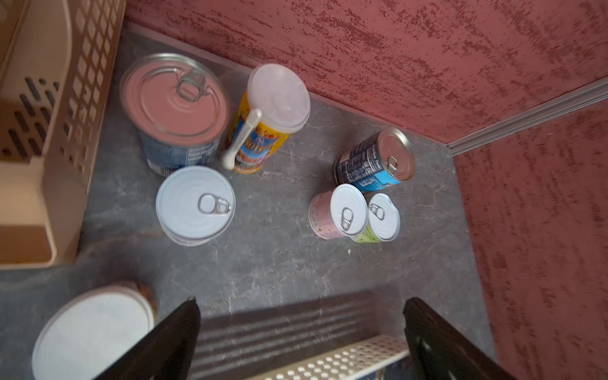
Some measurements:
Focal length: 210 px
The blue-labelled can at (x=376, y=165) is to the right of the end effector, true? Yes.
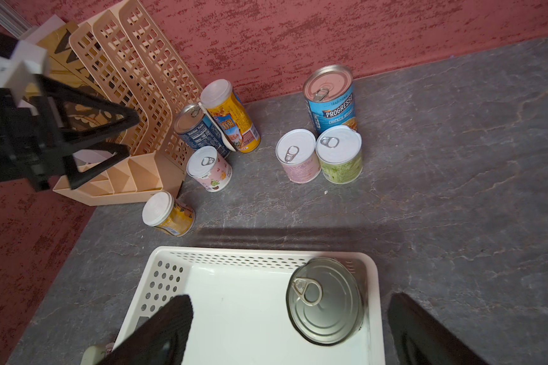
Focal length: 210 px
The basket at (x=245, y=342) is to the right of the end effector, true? No.
